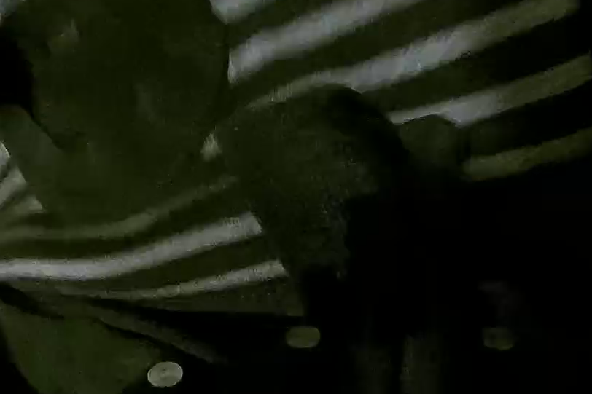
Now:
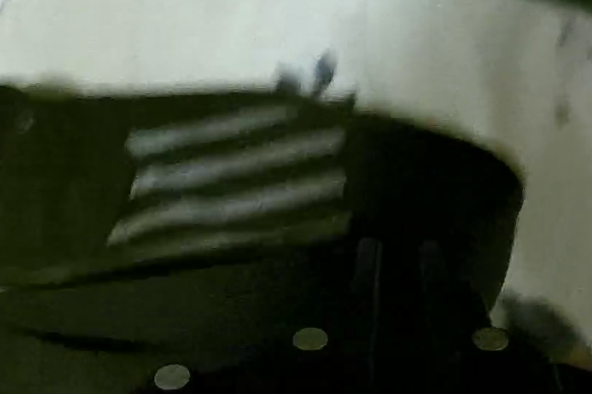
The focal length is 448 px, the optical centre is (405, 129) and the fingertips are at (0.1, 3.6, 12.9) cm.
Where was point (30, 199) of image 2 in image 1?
[90, 124]
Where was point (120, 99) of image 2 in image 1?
out of view
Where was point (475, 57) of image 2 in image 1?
out of view
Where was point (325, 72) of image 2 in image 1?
out of view
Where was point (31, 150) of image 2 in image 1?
[81, 61]
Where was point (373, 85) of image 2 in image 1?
out of view
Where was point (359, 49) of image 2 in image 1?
out of view
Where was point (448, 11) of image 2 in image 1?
out of view
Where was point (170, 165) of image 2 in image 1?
[283, 25]
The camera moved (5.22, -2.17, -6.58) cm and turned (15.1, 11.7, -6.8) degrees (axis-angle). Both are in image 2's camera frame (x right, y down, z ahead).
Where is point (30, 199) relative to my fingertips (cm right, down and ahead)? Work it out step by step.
Match in image 1: (90, 124)
Lens distortion: too large to triangulate
Depth ≈ 18.8 cm
Right of the camera ≈ -21.6 cm
Down from the camera ≈ 4.1 cm
Offset = (right, down, depth) - fingertips = (-21.6, 4.1, 18.8) - (0.1, 3.6, 12.9) = (-21.7, 0.5, 5.9) cm
Would the fingertips close on that exact spot? no
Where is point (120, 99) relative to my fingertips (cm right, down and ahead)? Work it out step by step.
Match in image 1: out of view, so can't triangulate
Depth ≈ 21.5 cm
Right of the camera ≈ -16.1 cm
Down from the camera ≈ -1.7 cm
Offset = (right, down, depth) - fingertips = (-16.1, -1.7, 21.5) - (0.1, 3.6, 12.9) = (-16.2, -5.3, 8.6) cm
Would the fingertips close on that exact spot? no
